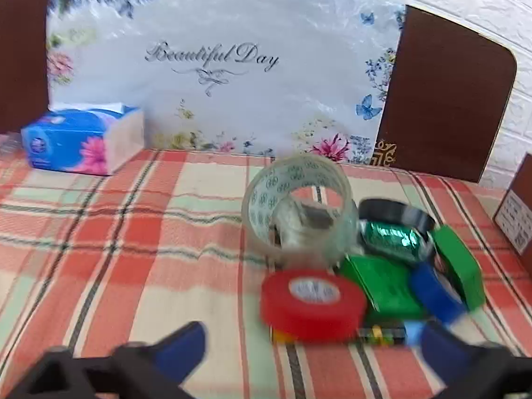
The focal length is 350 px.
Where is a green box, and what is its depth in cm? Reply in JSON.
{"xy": [382, 278], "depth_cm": 27.4}
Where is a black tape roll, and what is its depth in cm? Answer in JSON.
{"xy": [374, 208], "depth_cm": 30.8}
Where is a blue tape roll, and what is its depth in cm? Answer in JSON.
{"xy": [427, 287], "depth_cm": 26.4}
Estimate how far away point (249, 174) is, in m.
0.402
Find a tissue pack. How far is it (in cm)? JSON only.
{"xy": [90, 141], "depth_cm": 31.7}
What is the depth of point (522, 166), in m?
0.371
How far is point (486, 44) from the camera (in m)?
0.414
